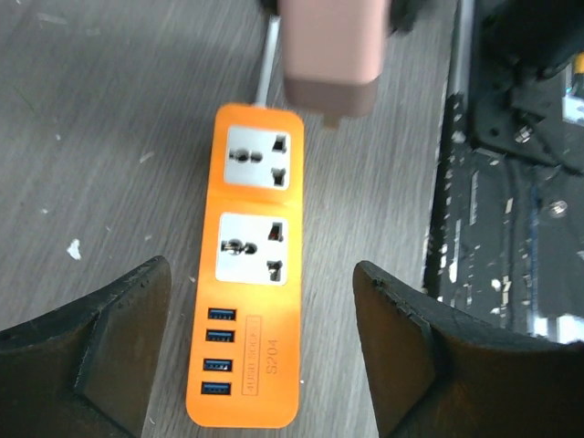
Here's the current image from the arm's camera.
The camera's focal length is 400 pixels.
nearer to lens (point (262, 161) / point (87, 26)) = point (262, 161)
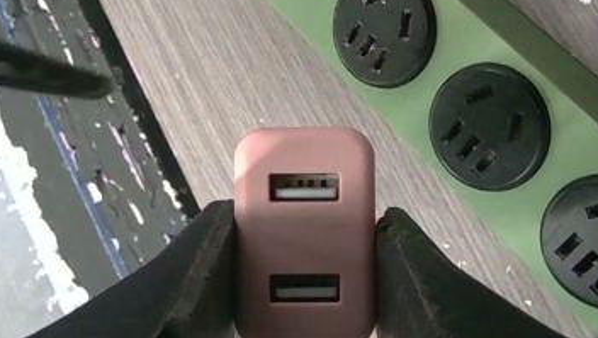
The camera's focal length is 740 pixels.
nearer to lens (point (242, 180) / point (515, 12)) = point (242, 180)
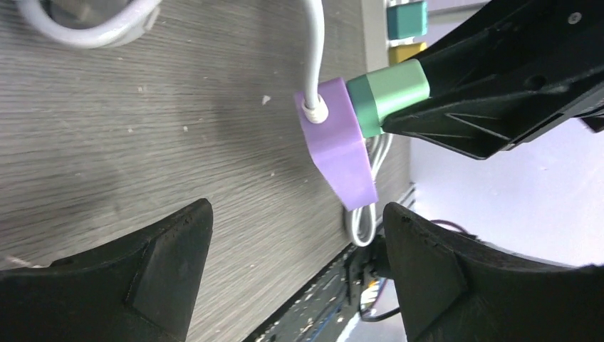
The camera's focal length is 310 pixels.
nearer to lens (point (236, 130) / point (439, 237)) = point (439, 237)
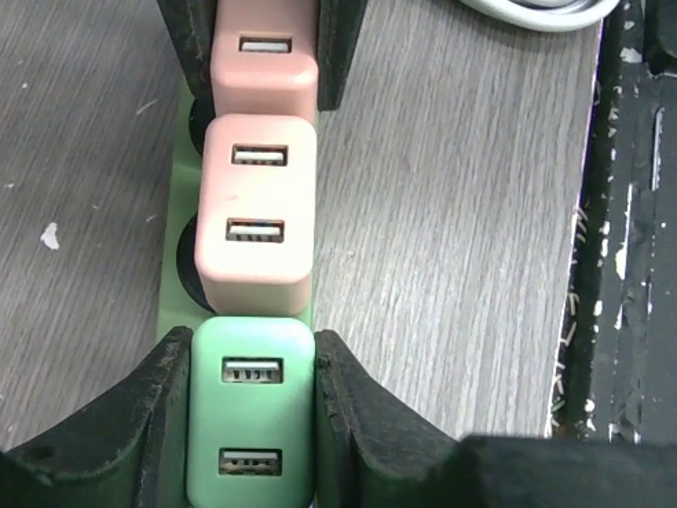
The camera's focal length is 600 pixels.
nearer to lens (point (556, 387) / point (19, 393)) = point (19, 393)
